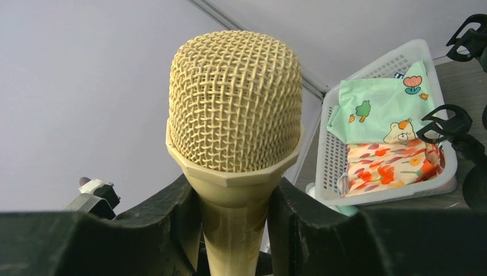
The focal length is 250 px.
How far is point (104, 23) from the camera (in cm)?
65.7
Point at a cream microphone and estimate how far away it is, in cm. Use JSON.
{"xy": [235, 130], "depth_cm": 7.6}
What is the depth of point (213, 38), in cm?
8.5
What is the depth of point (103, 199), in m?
0.20
